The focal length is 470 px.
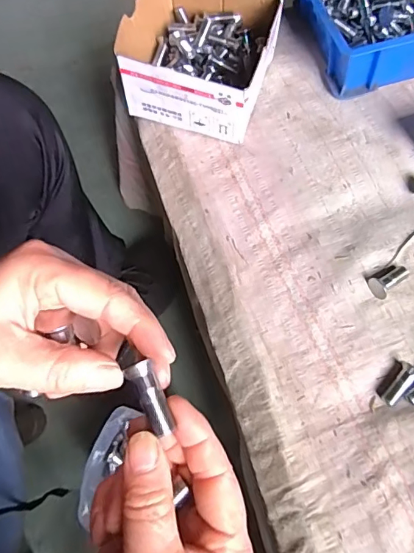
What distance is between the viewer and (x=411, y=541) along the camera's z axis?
0.353 metres

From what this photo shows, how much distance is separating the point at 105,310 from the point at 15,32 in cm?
103.9

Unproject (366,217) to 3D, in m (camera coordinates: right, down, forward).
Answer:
(0.155, -0.058, 0.447)

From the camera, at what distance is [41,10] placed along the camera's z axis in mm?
1025

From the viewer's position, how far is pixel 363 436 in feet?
1.240

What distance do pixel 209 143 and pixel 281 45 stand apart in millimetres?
168

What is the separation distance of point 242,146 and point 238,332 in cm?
19.3

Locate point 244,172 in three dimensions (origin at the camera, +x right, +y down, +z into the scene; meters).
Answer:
(0.038, -0.106, 0.462)

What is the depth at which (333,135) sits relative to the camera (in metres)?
0.475

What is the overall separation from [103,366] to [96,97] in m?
0.808

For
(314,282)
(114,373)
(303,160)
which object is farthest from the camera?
(303,160)

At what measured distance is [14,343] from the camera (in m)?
0.211

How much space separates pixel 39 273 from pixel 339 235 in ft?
0.989

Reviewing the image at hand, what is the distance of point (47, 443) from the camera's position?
69.3 centimetres

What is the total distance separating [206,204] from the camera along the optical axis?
0.448 m

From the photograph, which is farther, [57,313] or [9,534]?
[9,534]

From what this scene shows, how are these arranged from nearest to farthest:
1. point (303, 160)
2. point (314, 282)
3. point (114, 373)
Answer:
point (114, 373), point (314, 282), point (303, 160)

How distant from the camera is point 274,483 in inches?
15.03

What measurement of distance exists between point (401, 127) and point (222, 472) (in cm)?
39.7

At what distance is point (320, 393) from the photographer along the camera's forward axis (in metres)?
0.389

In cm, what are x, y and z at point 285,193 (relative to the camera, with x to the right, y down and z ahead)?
(7.8, -8.4, 45.4)

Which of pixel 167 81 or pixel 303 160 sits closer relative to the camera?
pixel 167 81
